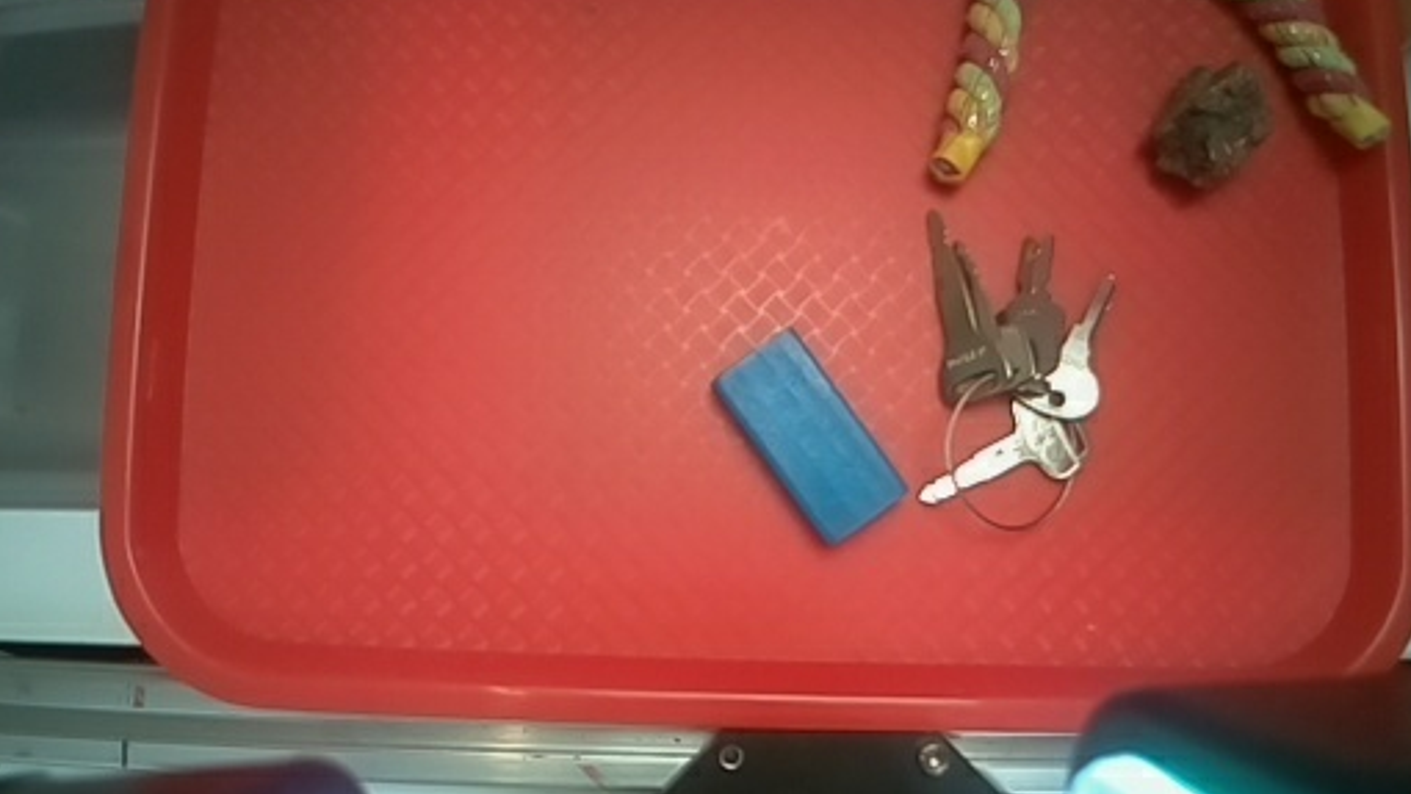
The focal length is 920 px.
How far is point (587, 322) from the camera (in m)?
0.29
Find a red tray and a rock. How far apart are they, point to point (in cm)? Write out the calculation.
Red tray: at (455, 601), depth ≈ 28.7 cm
Rock: at (1210, 125), depth ≈ 27.3 cm
Gap across the image ≈ 27.7 cm
Depth gap = 28.7 − 27.3 = 1.4 cm
Straight-line distance = √(gap across the image² + depth gap²) = √(27.7² + 1.4²) = 27.7 cm
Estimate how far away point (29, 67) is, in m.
0.30
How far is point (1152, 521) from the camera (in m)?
0.29
